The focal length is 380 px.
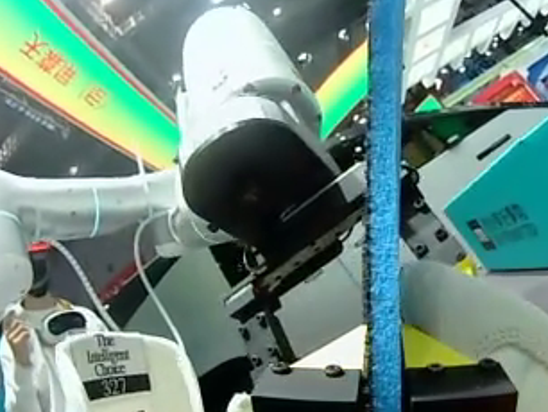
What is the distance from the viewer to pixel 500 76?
598.4cm

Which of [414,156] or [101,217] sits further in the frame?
[414,156]

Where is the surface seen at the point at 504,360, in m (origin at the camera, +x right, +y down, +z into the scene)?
(0.061, 0.045, 0.085)

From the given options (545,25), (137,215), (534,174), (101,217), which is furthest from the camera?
(545,25)

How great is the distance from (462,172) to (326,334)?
1.511 metres

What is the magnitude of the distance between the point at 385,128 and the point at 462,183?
271.1 cm

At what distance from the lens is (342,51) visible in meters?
6.845

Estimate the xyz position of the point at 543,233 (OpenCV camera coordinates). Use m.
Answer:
(0.269, 0.031, 0.313)

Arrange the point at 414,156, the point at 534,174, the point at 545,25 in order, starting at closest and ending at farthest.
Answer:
the point at 534,174 < the point at 414,156 < the point at 545,25

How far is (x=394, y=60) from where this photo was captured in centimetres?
7.6

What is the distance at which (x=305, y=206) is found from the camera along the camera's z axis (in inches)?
8.37

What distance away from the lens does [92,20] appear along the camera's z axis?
4.927 metres

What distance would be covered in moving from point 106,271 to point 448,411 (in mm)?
6876

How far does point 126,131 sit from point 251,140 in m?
6.611

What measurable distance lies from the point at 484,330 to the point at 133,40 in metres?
6.508

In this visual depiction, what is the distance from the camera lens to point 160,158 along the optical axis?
683.0 centimetres

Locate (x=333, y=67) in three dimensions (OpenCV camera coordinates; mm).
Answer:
(1064, -2673, 6921)

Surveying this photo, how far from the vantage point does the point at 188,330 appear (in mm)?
2782

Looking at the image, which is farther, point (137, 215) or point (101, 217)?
point (137, 215)

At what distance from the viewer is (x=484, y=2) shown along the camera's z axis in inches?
240.54

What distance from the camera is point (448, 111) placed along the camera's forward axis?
102.97 inches

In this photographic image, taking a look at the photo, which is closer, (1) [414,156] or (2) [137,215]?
(2) [137,215]

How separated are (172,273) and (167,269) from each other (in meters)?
0.059
